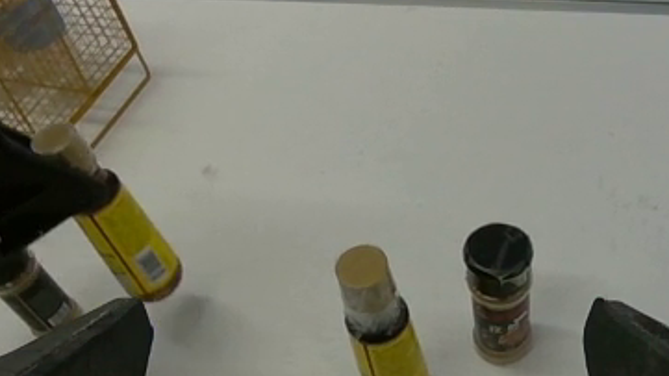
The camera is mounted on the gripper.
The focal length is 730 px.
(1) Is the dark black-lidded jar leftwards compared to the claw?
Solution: Nope.
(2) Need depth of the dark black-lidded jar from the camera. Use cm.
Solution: About 43.0 centimeters.
